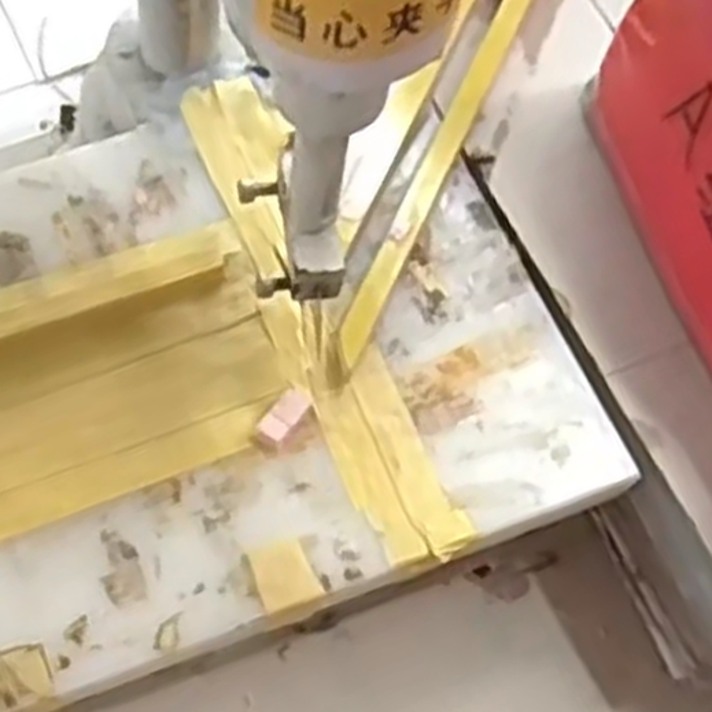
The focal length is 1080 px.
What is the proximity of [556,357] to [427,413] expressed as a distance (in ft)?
0.173

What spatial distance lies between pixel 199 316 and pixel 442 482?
10.5cm

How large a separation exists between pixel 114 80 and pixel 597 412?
23.0 centimetres

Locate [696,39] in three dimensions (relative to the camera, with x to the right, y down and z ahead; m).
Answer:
(0.108, -0.099, 0.384)

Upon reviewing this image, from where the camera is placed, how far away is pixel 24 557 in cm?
34.3

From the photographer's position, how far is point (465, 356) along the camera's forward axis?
0.397 m

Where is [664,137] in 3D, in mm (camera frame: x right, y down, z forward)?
(104, -72, 401)

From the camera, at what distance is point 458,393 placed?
0.390m

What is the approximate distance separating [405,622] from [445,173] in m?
0.171

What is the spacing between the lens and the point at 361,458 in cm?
37.4

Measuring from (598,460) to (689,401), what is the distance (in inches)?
1.67

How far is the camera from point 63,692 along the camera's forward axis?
1.063ft

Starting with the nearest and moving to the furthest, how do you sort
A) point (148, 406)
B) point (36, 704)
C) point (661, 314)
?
point (36, 704)
point (148, 406)
point (661, 314)

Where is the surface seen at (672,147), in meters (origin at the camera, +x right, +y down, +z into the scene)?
(0.106, -0.068, 0.398)

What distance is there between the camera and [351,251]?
0.411 metres

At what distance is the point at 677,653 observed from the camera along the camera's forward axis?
410mm

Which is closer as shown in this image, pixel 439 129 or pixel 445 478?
pixel 445 478

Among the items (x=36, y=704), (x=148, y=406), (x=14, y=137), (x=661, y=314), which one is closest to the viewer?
(x=36, y=704)

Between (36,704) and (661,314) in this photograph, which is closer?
(36,704)

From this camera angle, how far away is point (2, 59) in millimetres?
512

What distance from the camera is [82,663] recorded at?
0.329m

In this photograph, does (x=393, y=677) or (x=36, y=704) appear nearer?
(x=36, y=704)

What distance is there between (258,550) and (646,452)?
13.9cm
